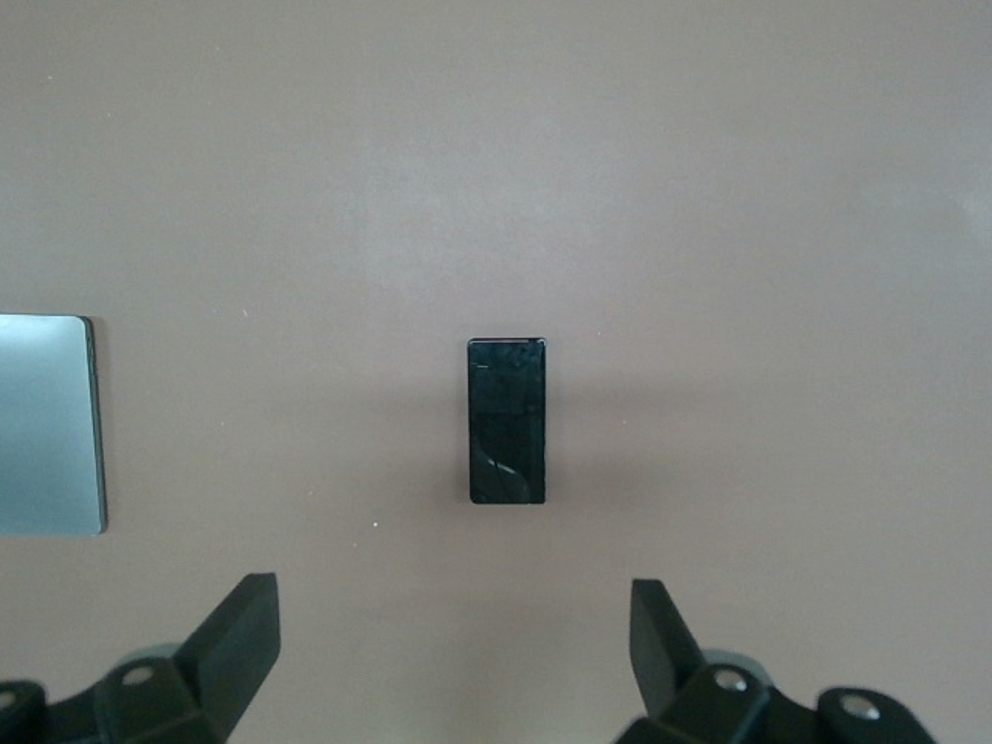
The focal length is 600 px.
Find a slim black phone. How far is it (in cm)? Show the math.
Pixel: (509, 422)
Edge pixels: (506, 340), (506, 502)
Span in pixels = 502 - 340 = 162 px
True span ≈ 15.3 cm
Distance from the camera = focal length * true span / span in pixels = 600 * 15.3 / 162 = 56.7 cm
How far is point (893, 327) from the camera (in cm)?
55.5
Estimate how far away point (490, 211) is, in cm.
54.1
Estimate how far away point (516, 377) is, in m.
0.55
